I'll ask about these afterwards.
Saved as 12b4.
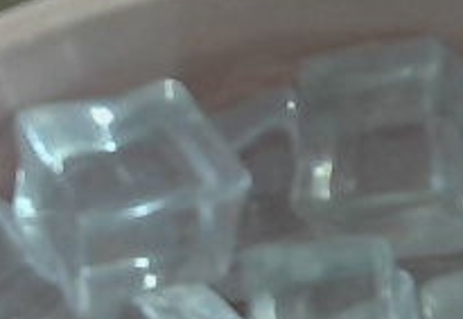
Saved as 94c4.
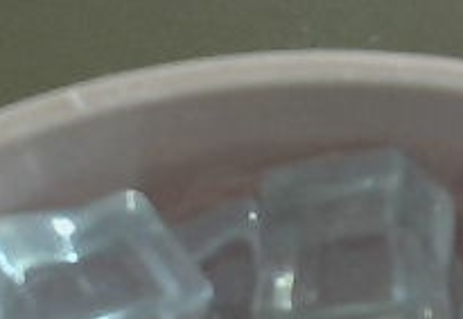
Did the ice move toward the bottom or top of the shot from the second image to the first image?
Top.
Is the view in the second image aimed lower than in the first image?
No.
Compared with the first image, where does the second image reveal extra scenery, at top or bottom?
Top.
